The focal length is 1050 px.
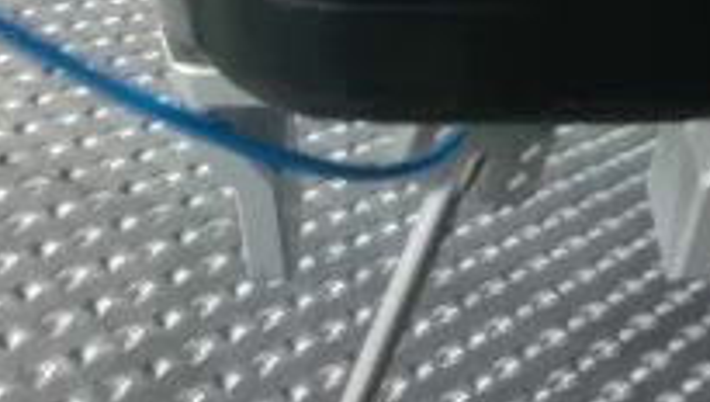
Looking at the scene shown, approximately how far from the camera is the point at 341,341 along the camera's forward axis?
33.2cm

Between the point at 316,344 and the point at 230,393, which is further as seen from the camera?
the point at 316,344

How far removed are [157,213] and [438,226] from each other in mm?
153

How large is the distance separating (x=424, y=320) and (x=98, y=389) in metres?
0.11

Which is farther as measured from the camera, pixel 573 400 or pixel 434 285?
pixel 434 285

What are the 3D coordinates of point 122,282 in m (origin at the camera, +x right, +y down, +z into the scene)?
(-0.071, 0.025, 0.325)

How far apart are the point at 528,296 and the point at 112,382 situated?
0.16 m

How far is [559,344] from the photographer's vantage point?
0.36 meters

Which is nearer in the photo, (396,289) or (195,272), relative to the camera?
(396,289)

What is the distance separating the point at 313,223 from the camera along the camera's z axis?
0.38 metres

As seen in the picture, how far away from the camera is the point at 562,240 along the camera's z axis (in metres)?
0.42

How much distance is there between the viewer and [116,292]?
320 millimetres

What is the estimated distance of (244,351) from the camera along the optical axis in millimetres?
316

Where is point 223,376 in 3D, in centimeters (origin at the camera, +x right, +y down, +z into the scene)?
(-3.8, 5.1, 30.7)

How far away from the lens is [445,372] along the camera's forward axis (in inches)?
13.16

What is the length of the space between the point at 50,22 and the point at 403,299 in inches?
9.89

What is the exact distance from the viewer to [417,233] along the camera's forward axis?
234mm

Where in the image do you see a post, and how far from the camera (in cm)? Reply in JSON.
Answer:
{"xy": [393, 337], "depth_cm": 25.1}
